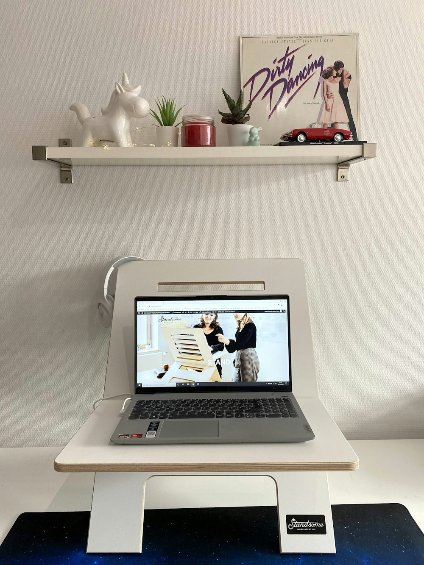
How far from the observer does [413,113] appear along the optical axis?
138cm

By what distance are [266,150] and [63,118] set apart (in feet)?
1.96

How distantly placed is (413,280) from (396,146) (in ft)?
1.32

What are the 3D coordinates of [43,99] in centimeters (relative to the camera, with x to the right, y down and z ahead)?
(-48, -52, 136)

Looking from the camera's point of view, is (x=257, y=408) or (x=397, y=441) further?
(x=397, y=441)

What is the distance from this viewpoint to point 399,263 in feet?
4.72

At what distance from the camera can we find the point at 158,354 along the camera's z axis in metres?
1.18

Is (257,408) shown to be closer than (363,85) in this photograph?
Yes

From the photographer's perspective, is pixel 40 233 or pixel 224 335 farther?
pixel 40 233

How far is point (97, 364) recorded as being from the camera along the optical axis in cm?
146

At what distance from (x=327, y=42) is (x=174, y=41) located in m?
0.43

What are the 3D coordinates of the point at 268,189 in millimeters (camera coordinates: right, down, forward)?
(165, -275, 1410)

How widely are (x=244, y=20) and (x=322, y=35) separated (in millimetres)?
225

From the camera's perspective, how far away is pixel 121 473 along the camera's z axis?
1.05 meters

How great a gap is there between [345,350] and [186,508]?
66 centimetres

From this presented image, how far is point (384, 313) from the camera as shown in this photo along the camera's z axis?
1.45 metres

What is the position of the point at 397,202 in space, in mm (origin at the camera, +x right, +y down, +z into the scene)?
(549, -236, 1418)

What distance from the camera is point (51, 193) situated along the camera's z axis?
139 cm

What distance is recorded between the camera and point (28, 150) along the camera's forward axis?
1.37m

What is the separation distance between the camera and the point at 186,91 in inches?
53.8

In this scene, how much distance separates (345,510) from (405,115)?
3.54 ft
